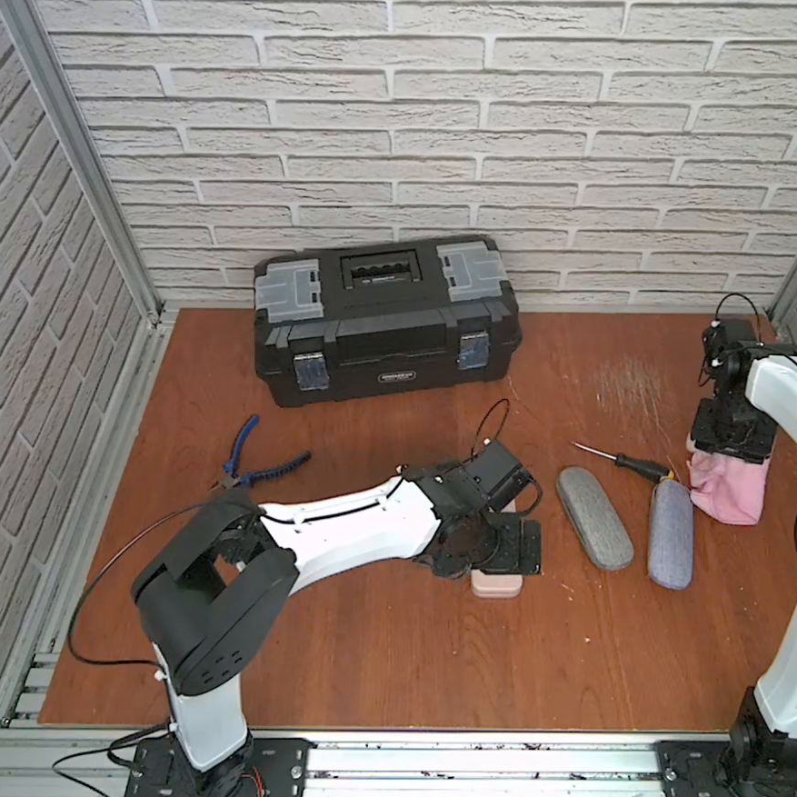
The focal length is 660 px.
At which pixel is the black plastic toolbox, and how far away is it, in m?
(380, 319), 0.974 m
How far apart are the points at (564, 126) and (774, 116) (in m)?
0.309
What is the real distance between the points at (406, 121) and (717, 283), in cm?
65.4
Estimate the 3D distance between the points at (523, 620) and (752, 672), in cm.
29.3
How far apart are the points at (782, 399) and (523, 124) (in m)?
0.557
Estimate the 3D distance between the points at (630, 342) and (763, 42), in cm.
50.2
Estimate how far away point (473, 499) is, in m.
0.692
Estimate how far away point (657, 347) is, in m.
1.188
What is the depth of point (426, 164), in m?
1.040
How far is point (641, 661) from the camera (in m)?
0.847
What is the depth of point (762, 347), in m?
0.744
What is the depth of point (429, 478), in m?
0.657
